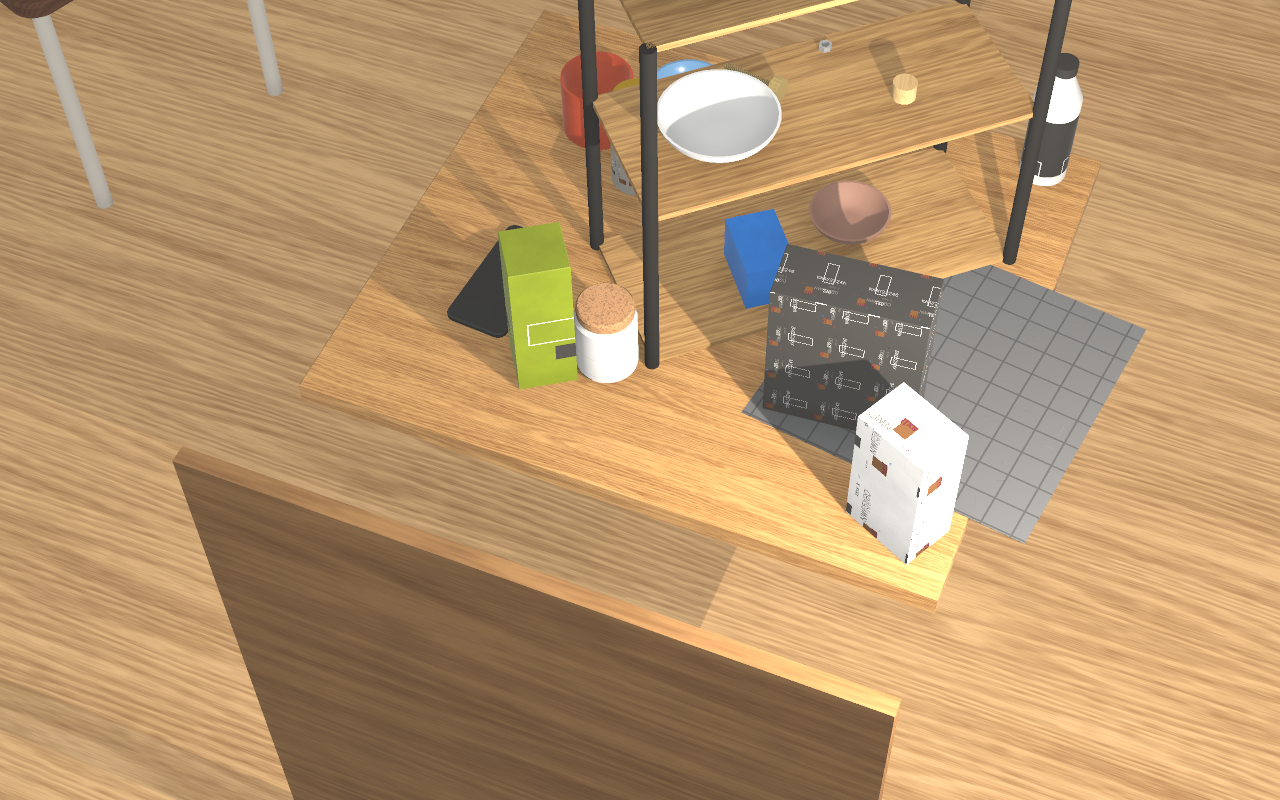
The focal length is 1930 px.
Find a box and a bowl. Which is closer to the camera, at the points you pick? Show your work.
Box: pixel (845, 335), depth ≈ 198.3 cm
Bowl: pixel (850, 212), depth ≈ 228.5 cm
Depths: 198.3 < 228.5
Closer: box
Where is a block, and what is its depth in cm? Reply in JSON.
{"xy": [754, 254], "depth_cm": 217.2}
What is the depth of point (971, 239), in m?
2.26
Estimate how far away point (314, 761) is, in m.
2.44
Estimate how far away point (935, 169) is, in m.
2.33
